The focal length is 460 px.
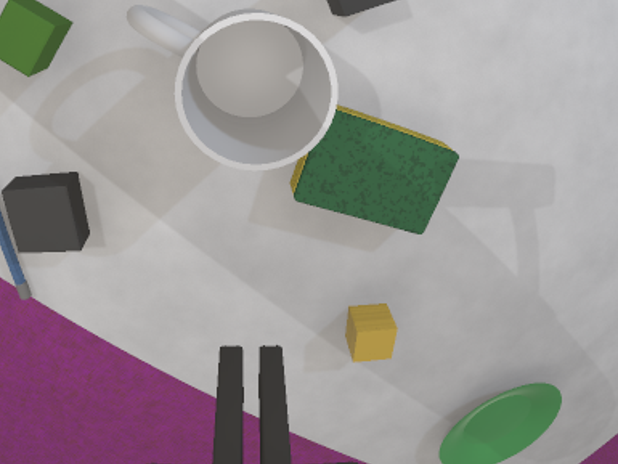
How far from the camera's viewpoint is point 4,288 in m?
1.227

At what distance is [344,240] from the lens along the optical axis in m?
0.333

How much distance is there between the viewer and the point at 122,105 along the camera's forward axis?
0.858ft

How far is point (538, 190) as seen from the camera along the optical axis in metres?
0.339

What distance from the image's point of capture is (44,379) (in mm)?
1435

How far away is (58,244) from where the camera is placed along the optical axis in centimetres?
27.1

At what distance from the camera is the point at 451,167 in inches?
11.34

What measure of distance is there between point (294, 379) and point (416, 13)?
31.1cm

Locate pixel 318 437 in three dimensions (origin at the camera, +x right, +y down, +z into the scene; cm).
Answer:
(1.4, 21.3, 44.7)

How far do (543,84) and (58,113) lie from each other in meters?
0.335

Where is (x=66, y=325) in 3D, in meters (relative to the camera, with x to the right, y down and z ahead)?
(-0.782, 0.307, 1.328)

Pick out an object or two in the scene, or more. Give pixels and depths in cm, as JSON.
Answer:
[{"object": "sponge", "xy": [374, 172], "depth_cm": 28.2}, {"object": "mug", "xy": [248, 84], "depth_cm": 26.5}, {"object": "block", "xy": [47, 212], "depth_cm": 25.9}]

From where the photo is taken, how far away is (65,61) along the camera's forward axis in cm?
24.1

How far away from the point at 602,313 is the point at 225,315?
15.60 inches
